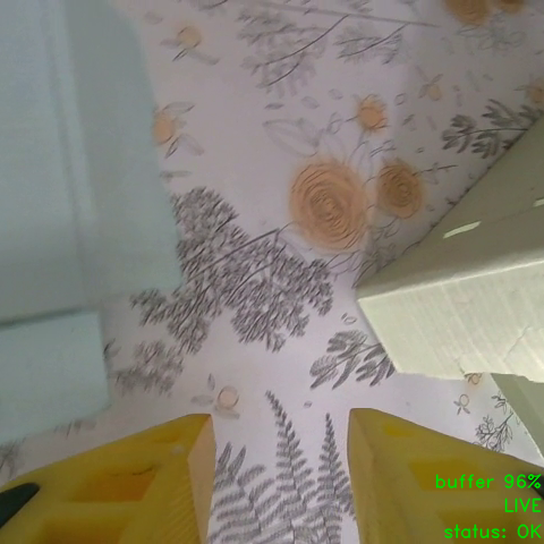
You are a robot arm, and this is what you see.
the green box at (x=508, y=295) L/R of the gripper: right
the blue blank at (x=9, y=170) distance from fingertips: 0.099 meters
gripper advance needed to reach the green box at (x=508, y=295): 0.041 meters
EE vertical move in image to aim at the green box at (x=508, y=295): up
